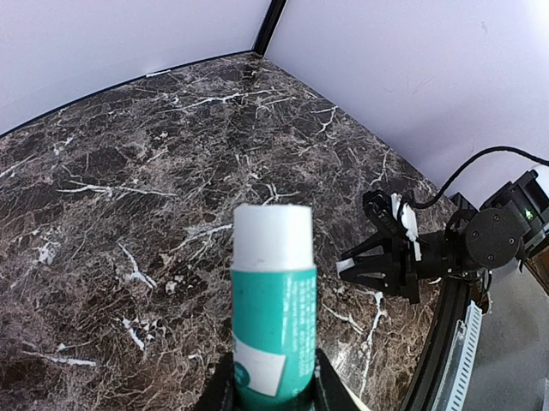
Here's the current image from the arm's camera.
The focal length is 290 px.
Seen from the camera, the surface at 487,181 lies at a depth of 63.0 centimetres.
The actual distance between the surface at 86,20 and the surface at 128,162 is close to 26.7 centimetres.
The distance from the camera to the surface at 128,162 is 39.6 centimetres.
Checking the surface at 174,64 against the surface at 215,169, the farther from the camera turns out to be the surface at 174,64.
